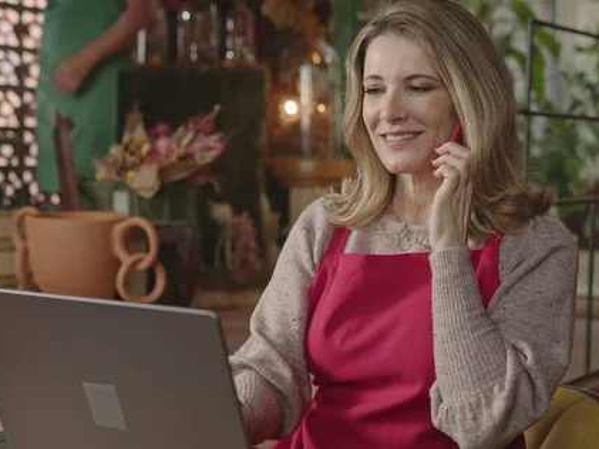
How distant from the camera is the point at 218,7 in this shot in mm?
4615

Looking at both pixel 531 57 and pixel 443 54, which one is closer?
pixel 443 54

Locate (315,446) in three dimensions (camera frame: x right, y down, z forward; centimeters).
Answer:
(2, 31, 160)

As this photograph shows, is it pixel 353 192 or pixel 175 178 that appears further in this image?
pixel 175 178

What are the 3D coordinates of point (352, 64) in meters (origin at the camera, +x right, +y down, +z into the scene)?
(0.07, -0.22, 1.62)

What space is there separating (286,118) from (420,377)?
3.37 meters

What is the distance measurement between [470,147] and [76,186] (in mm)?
1923

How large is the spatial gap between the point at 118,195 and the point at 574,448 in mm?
2012

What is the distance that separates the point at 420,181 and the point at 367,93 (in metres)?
0.15

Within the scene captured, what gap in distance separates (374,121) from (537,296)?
317mm

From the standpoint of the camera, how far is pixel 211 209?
4006 mm

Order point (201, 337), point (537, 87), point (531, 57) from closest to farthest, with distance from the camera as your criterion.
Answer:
1. point (201, 337)
2. point (531, 57)
3. point (537, 87)

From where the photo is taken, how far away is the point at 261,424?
1.55m

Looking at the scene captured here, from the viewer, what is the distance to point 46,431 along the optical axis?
3.88 ft

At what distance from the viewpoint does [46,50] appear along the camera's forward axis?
359 cm

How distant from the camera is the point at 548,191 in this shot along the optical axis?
1.61 metres

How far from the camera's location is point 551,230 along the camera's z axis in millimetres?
1539

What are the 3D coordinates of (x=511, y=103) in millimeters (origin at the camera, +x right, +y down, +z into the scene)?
(282, -162, 1551)

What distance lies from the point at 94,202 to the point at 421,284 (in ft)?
6.50

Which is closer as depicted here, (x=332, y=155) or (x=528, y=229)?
(x=528, y=229)

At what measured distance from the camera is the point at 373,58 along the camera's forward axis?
5.10 ft

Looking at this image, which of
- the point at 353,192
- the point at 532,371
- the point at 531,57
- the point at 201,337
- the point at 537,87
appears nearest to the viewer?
the point at 201,337

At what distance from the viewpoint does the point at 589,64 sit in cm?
597
